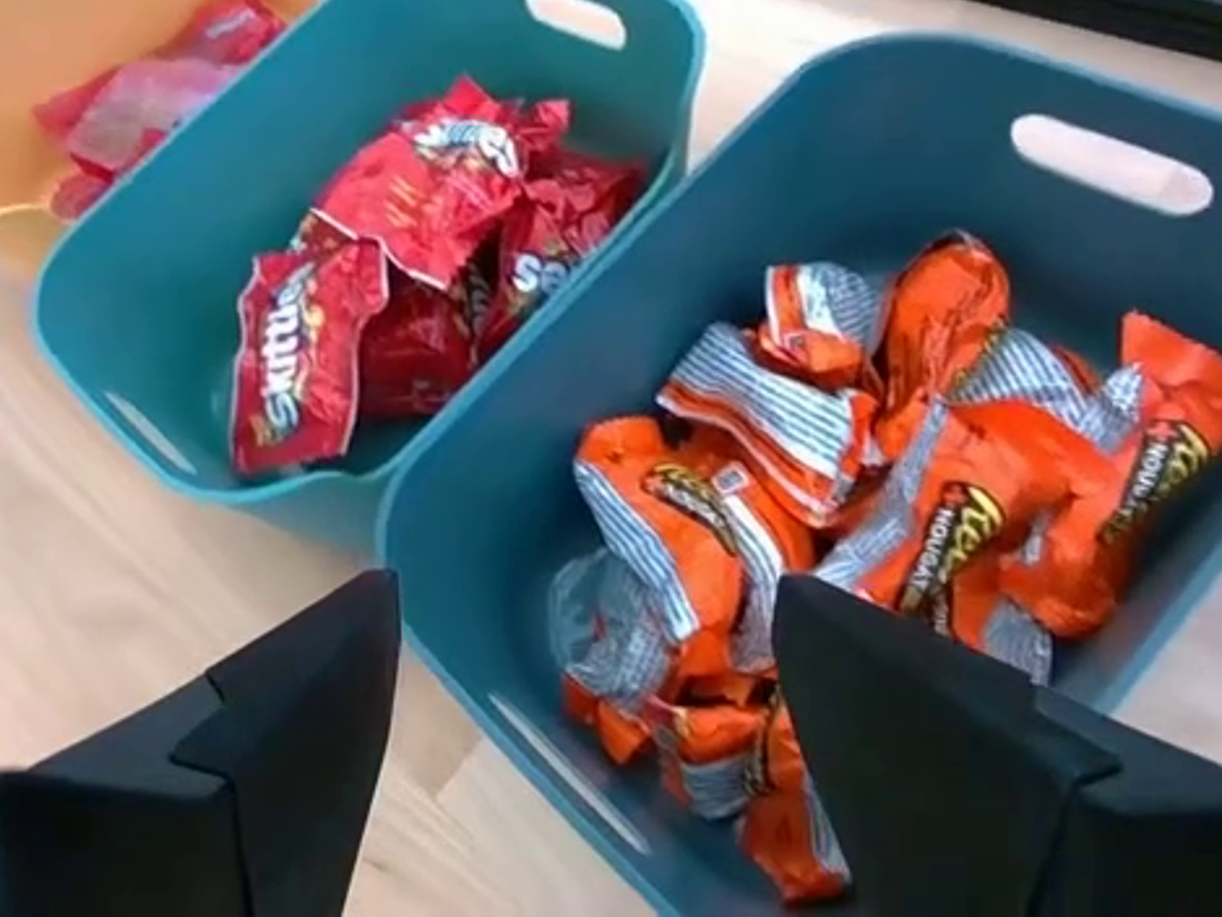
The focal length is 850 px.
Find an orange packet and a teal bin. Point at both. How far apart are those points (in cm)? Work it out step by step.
Orange packet: at (952, 295), depth ~ 22.4 cm
Teal bin: at (152, 261), depth ~ 29.7 cm
Gap in the image plane ~ 24.5 cm
Depth gap = 29.7 - 22.4 = 7.3 cm
Distance = sqrt(gap in the image plane**2 + depth gap**2) = sqrt(24.5**2 + 7.3**2) = 25.6 cm
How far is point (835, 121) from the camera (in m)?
0.232
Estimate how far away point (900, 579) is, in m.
0.190
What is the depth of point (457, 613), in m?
0.210
